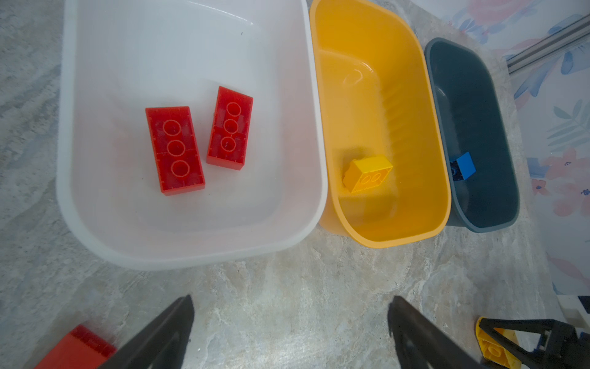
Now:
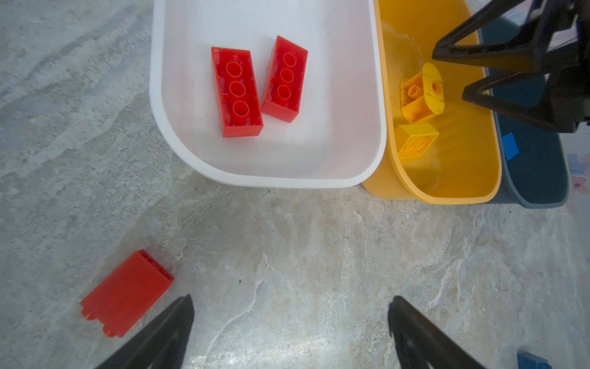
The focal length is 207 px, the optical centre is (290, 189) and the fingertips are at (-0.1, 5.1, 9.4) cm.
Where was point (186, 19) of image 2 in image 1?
[119, 76]
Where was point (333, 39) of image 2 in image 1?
[282, 80]
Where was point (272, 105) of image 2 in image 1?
[215, 160]
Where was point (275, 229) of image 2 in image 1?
[226, 281]
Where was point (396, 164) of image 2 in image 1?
[339, 215]
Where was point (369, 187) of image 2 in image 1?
[324, 225]
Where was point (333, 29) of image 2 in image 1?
[281, 71]
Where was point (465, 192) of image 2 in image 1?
[415, 227]
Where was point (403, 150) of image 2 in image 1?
[359, 183]
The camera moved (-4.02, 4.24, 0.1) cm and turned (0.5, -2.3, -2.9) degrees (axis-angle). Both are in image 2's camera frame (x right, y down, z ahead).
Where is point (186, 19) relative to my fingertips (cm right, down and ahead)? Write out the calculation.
Match in image 1: (119, 76)
Lens distortion: small, but non-square pixels can throw off triangulation
Depth ≈ 17.7 cm
Right of the camera ≈ -8.9 cm
Down from the camera ≈ -13.6 cm
From the fingertips = (right, down, depth) − fingertips = (-8.9, -13.6, 17.7) − (-0.1, 5.1, 9.4) = (-8.8, -18.7, 8.3) cm
Between the fingers? no
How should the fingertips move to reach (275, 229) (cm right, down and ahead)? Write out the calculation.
Match in image 1: (226, 281)
Lens distortion: small, but non-square pixels can throw off triangulation
Depth ≈ 18.9 cm
Right of the camera ≈ -1.4 cm
Down from the camera ≈ 3.5 cm
From the fingertips = (right, down, depth) − fingertips = (-1.4, 3.5, 18.9) − (-0.1, 5.1, 9.4) = (-1.3, -1.6, 9.5) cm
Between the fingers? no
